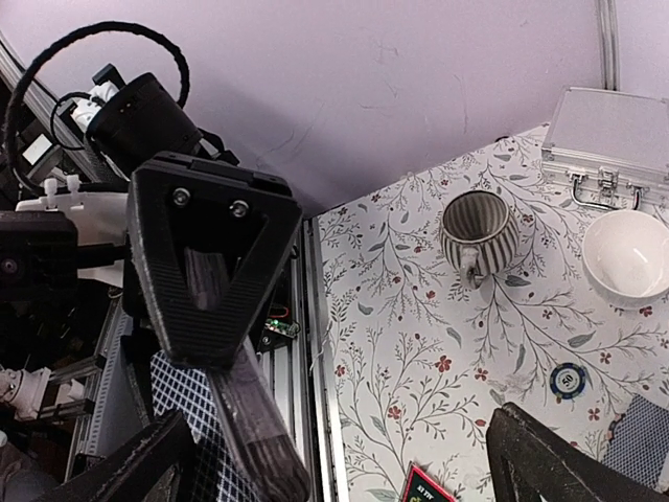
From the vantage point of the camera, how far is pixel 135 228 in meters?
0.098

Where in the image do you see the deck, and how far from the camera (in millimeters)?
(422, 488), 291 millimeters

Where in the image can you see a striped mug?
(476, 230)

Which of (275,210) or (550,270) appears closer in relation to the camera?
(275,210)

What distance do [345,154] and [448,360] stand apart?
1.393 ft

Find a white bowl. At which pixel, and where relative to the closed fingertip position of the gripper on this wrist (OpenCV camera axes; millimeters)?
(627, 256), offset (335, -44, 223)

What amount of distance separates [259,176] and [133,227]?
0.063 meters

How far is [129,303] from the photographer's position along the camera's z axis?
142 mm

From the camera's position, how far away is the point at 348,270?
535 millimetres

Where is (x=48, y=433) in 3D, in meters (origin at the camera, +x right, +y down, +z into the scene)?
(-1.670, 1.067, 1.403)

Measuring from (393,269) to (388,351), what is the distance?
127mm

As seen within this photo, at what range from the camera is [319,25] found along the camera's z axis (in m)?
0.487

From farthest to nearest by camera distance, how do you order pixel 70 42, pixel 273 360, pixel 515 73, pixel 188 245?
pixel 515 73 > pixel 273 360 > pixel 70 42 > pixel 188 245

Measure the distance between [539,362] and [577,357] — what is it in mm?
43

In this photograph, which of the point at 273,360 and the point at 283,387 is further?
the point at 273,360

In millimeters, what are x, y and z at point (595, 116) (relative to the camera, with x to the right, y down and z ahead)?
(400, -205, 424)

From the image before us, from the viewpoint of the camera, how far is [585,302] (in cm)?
33.6

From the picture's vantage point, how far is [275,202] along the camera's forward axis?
129mm

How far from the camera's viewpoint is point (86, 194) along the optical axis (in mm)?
135

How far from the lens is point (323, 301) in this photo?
515 millimetres
